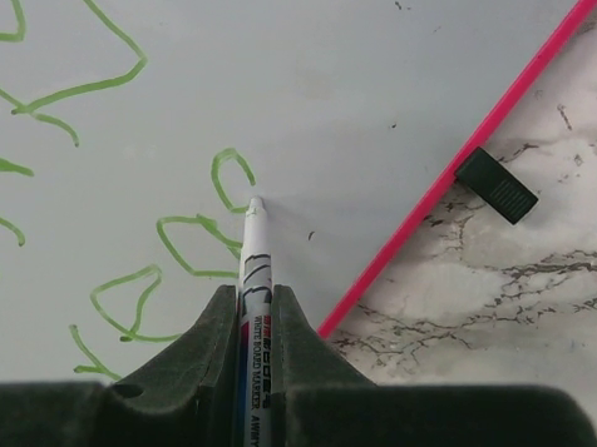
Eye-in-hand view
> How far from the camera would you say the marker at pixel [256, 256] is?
Estimated at 15.3 cm.
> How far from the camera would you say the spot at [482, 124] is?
Estimated at 19.1 cm.
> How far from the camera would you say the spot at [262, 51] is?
Estimated at 17.3 cm.
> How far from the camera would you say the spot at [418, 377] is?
Estimated at 21.3 cm.
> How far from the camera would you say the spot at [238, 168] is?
Estimated at 18.5 cm.
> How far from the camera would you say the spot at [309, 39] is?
Estimated at 17.4 cm.
